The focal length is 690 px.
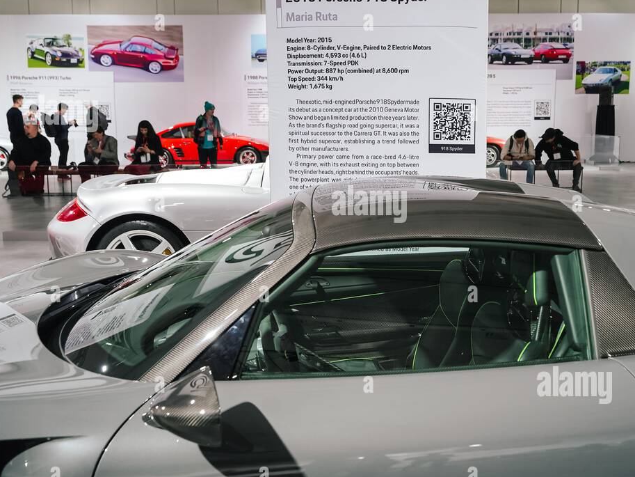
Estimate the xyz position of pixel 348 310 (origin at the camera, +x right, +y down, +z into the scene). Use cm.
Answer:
(10, 22, 215)

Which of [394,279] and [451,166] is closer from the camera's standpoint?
[394,279]

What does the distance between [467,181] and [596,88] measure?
53.2ft

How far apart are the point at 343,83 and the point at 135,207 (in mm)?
1849

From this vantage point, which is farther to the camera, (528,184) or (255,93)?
(255,93)

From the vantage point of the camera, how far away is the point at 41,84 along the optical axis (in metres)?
17.1

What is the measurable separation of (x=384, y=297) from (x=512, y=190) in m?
0.58

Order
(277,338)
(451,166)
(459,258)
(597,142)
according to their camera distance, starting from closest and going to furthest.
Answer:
(277,338) → (459,258) → (451,166) → (597,142)

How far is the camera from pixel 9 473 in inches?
62.8

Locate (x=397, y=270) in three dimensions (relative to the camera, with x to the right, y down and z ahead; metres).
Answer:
(0.30, 0.12, 2.54)

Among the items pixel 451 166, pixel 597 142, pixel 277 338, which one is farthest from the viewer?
pixel 597 142

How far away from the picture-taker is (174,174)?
5.99m

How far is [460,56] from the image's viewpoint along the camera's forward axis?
454cm

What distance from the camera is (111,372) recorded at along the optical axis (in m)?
1.80

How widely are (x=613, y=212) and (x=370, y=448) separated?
3.67ft

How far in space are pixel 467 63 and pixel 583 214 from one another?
2.78 metres

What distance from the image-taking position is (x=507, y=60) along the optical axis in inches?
659

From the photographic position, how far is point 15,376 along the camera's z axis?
1820 mm

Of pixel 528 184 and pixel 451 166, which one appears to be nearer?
pixel 528 184

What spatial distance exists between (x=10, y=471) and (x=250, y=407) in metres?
0.55

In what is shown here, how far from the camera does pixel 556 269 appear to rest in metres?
1.82

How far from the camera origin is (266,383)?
66.4 inches

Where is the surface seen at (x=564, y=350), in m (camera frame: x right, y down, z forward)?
(0.63, 0.29, 1.73)
